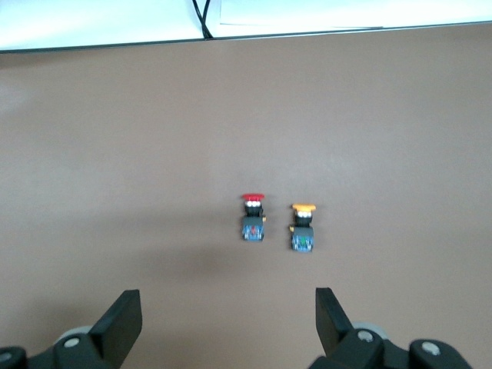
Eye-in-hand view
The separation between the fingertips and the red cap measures 0.334 metres.
